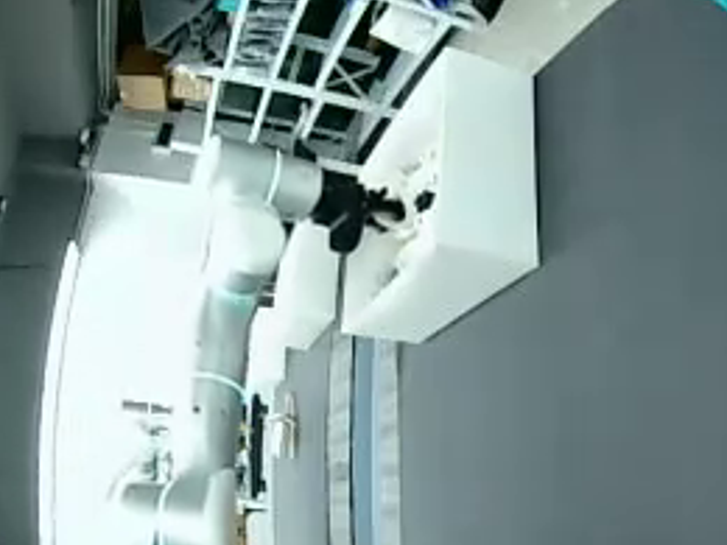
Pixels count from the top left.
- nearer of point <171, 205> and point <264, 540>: point <264, 540>
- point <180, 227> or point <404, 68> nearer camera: point <404, 68>
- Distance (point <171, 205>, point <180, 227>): 0.2 metres
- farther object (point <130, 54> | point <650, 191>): point <130, 54>
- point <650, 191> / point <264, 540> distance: 4.3 metres
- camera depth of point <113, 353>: 4.6 metres
